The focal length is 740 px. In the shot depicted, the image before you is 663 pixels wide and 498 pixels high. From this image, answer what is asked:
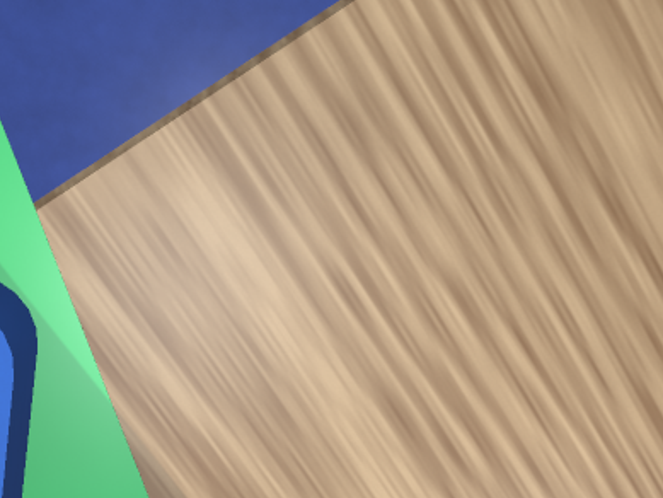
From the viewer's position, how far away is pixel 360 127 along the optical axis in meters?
0.176

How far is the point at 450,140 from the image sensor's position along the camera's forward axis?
178mm

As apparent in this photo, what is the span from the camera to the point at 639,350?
19.5 centimetres

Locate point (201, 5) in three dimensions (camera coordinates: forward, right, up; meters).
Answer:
(0.975, -0.173, 0.324)

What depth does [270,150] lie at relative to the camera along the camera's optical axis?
176mm

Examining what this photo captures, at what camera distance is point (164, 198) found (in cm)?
17.6

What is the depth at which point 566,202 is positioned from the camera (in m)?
0.184

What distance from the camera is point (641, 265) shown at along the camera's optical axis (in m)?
0.189

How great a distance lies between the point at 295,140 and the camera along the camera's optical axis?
6.91 inches

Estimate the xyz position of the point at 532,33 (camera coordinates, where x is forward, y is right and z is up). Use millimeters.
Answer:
(174, 46, 50)

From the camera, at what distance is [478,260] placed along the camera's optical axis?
18.6 centimetres

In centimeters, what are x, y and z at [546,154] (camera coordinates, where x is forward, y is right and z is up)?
(18.1, 5.1, 2.3)
